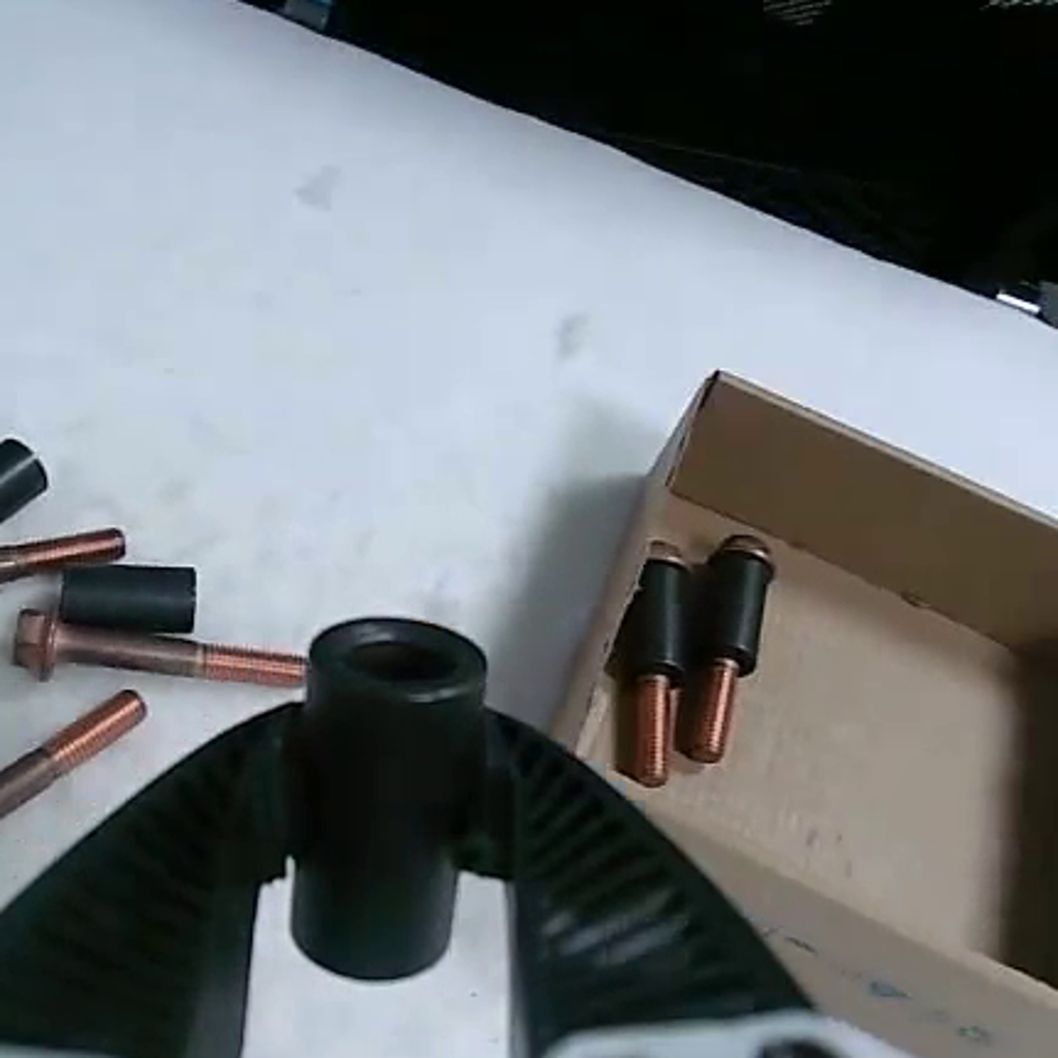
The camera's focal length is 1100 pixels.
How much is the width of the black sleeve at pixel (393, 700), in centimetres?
2.1 centimetres.
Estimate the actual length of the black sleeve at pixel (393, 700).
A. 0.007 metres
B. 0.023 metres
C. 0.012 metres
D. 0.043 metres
D
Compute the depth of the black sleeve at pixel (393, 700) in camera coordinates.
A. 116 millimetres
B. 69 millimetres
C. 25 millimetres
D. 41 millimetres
A
